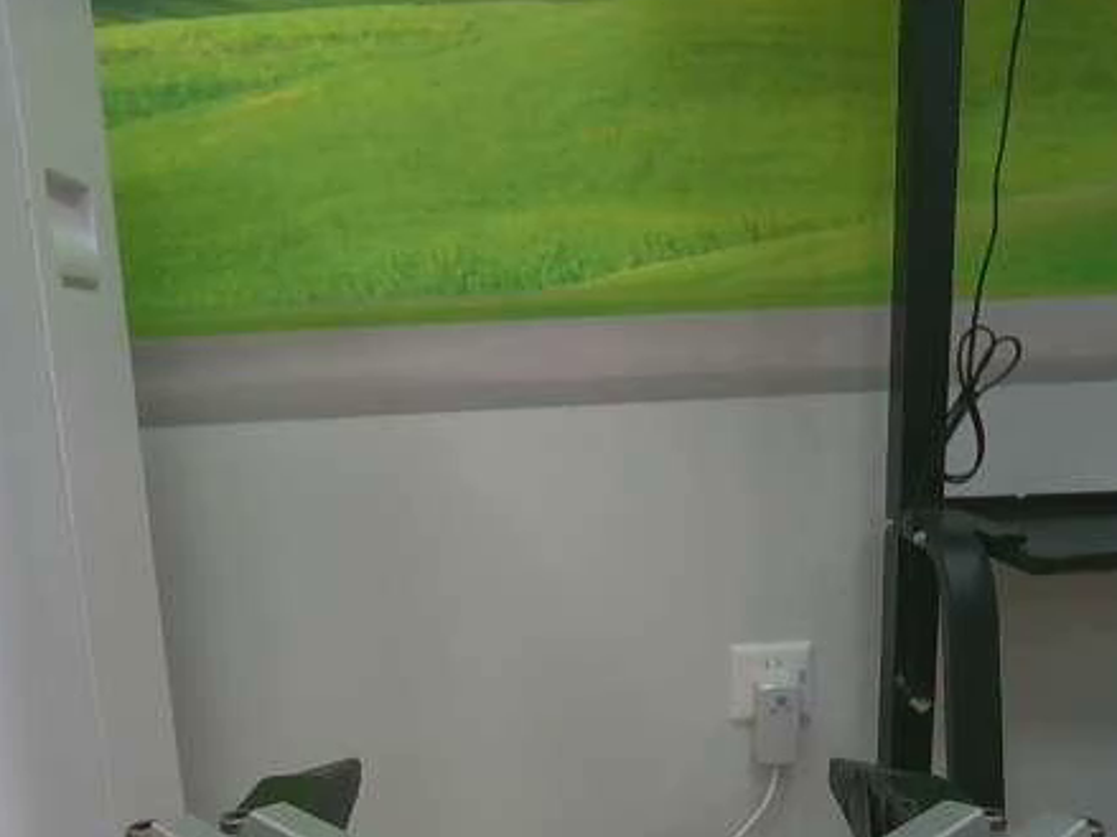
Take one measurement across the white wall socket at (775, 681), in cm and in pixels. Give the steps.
Physical size ≈ 8.3 cm
Opposite edges: (731, 681), (810, 681)
Size in the image = 810 − 731 = 79 px
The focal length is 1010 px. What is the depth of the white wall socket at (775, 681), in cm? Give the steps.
Depth = focal length × physical size ÷ size in the image = 1010 × 8.3 ÷ 79 = 106.1 cm
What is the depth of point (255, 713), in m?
1.035
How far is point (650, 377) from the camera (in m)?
0.985
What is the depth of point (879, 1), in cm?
92.2
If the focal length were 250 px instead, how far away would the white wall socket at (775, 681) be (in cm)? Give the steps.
Depth = focal length × physical size ÷ size in the image = 250 × 8.3 ÷ 79 = 26.3 cm
